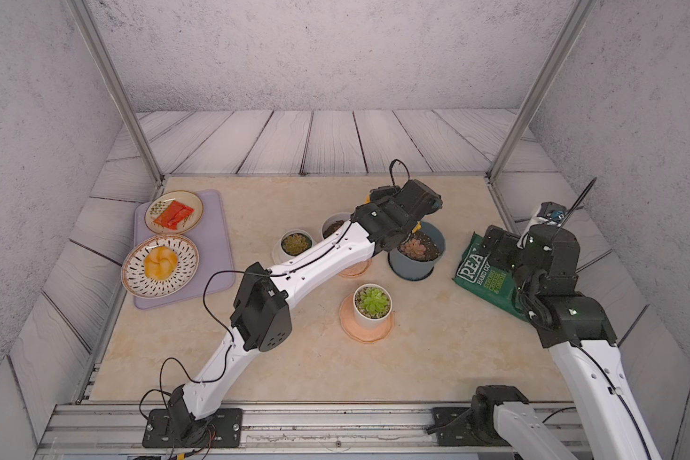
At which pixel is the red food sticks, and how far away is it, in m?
(174, 213), 1.098 m
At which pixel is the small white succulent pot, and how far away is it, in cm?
(296, 241), 95.4 cm
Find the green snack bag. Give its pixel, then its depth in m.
(474, 270), 0.961 m
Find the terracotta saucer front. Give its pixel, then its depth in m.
(356, 332), 0.878 m
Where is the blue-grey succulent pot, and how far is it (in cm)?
(416, 257), 91.3 cm
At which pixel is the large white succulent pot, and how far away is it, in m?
(337, 218), 0.982 m
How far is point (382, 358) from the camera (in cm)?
84.7
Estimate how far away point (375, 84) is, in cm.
101.2
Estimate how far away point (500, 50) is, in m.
0.94
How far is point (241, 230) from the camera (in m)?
1.09
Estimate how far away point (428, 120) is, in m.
1.11
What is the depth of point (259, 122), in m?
1.10
